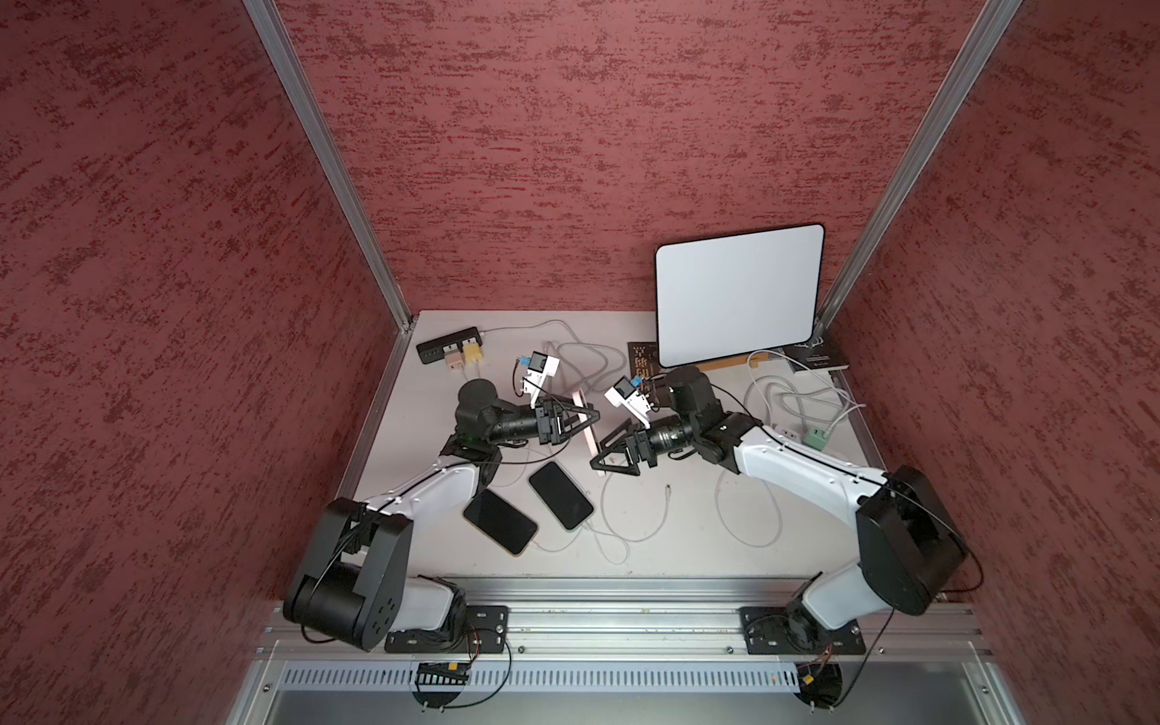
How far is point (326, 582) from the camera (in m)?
0.438
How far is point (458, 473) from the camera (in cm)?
60.1
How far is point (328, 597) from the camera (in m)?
0.429
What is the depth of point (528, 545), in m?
0.839
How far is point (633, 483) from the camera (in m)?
0.930
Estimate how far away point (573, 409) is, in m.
0.694
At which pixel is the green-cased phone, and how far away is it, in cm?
(562, 495), 89.9 cm
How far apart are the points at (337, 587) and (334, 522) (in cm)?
6.2
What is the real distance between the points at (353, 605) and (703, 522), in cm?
64.5
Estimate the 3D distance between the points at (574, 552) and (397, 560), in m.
0.463
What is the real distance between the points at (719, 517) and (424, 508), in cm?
60.5
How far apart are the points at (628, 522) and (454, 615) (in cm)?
35.9
